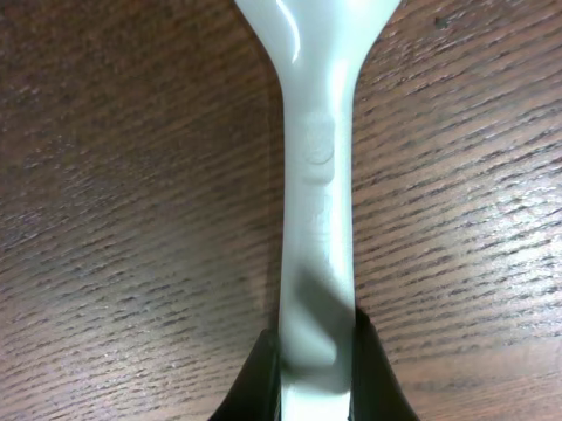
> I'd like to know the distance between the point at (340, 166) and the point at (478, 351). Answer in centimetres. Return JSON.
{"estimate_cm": 6.3}
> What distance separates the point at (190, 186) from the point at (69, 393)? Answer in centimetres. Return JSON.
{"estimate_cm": 8.1}
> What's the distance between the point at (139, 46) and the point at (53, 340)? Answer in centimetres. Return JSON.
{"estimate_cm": 8.2}
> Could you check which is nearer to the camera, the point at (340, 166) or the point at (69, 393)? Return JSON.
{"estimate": "point at (340, 166)"}
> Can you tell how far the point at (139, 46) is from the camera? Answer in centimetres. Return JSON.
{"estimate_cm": 6.8}
